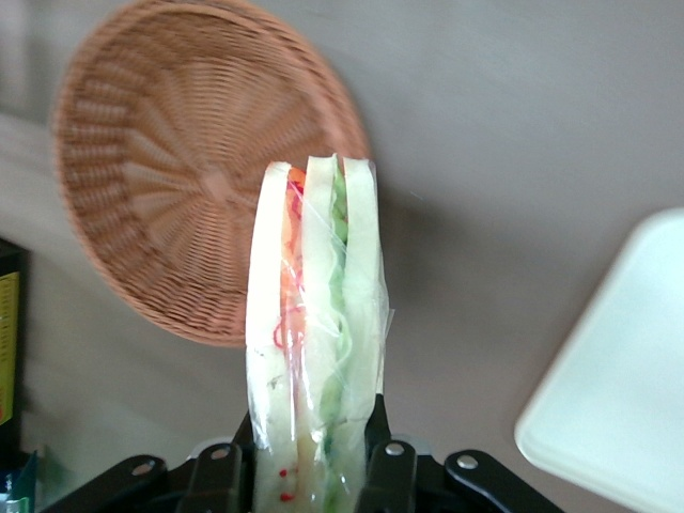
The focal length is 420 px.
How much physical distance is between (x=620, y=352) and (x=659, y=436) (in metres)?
0.093

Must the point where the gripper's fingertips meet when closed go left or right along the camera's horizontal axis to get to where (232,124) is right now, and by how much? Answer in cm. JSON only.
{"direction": "left", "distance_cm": 8.9}

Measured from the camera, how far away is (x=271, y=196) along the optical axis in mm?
177

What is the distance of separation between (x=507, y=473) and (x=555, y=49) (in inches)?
12.51

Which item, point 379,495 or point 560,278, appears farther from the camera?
point 560,278

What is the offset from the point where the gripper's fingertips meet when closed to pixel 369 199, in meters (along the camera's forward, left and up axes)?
(0.010, -0.022, 0.079)

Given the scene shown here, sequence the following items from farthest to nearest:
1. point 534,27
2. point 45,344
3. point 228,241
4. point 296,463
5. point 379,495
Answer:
point 45,344
point 228,241
point 534,27
point 296,463
point 379,495

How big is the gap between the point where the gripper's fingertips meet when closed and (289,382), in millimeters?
26

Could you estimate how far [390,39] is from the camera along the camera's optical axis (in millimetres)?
331

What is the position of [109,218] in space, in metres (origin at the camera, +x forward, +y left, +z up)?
(0.409, 0.234, 0.044)

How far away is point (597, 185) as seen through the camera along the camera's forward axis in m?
0.329

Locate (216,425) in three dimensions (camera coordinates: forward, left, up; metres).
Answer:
(0.506, 0.158, -0.200)

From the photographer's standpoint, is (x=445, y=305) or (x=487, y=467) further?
(x=445, y=305)

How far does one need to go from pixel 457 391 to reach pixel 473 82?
28.6 cm

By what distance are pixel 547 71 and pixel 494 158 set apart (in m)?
0.073

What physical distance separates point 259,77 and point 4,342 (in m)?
0.457

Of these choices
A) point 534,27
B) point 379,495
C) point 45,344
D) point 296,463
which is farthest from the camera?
point 45,344

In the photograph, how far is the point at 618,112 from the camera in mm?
311

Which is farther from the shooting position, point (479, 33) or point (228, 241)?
point (228, 241)

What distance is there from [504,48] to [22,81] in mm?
463

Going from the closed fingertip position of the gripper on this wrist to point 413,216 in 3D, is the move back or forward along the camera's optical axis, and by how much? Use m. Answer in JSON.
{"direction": "forward", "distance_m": 0.208}

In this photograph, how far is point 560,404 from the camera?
0.390 meters

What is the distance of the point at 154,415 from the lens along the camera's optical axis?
526 mm

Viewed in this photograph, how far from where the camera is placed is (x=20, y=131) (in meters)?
0.440

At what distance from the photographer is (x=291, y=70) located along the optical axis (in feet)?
1.054

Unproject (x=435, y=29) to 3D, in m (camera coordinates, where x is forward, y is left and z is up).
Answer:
(0.322, -0.071, 0.182)

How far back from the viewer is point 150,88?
0.377m
